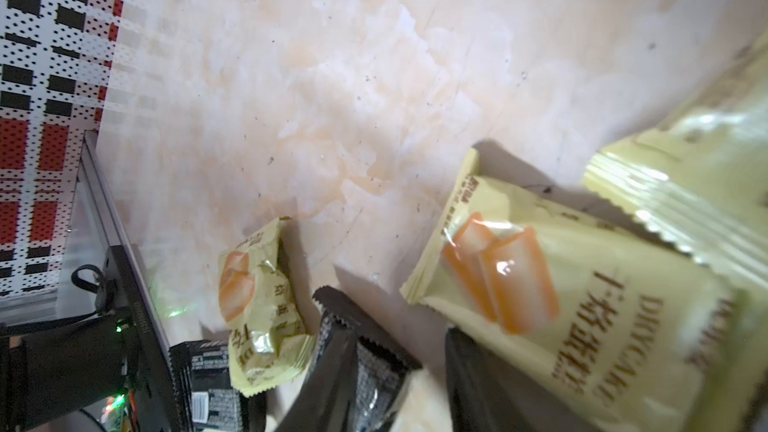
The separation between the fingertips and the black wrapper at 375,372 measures 1.6 centimeters.
